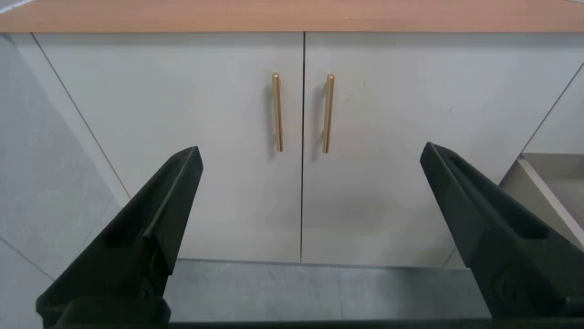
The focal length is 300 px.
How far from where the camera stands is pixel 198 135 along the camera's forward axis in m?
0.50

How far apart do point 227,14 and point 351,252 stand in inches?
23.43

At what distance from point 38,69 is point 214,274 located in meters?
0.65

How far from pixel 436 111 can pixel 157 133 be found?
451mm

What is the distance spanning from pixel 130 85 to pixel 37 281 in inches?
13.68

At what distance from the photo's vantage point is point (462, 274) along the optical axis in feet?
2.88

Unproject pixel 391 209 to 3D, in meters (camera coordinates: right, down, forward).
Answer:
(0.210, 0.090, 0.624)

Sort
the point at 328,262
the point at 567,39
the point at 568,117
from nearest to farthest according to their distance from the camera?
the point at 567,39
the point at 568,117
the point at 328,262

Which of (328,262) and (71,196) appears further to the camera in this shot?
(328,262)

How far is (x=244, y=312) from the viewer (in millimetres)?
813

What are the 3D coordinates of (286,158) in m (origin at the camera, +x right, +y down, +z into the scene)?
(-0.008, -0.015, 0.530)

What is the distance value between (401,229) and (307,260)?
260mm

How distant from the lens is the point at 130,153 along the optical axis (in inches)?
21.02

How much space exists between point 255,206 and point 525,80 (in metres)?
0.50

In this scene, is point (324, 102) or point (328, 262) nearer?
point (324, 102)

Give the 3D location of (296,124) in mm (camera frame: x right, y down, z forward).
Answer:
(7, -67, 478)

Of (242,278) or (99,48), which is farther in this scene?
(242,278)

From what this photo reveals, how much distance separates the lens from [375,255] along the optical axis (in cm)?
75.0

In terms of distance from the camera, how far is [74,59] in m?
0.42

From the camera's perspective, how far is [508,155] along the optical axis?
1.708 feet

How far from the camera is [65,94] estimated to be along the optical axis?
1.535ft

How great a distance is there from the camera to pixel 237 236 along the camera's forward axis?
2.367ft

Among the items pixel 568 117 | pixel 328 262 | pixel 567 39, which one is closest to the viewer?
pixel 567 39
